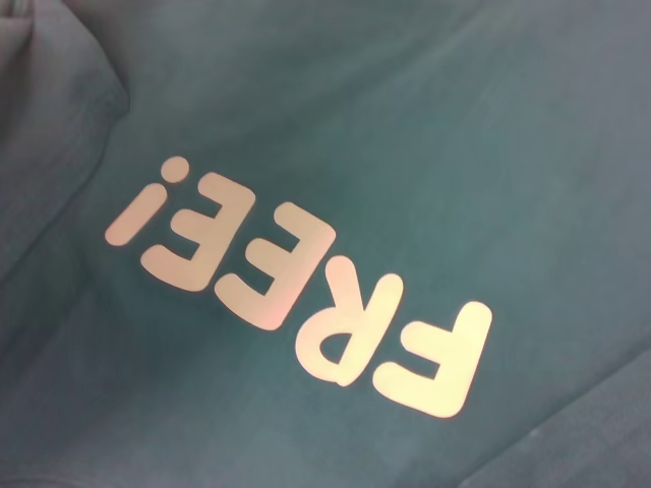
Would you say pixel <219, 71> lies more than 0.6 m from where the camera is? no
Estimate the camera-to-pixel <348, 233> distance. approximately 0.270 m
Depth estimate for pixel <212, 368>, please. approximately 0.257 m
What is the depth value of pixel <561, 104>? approximately 0.274 m
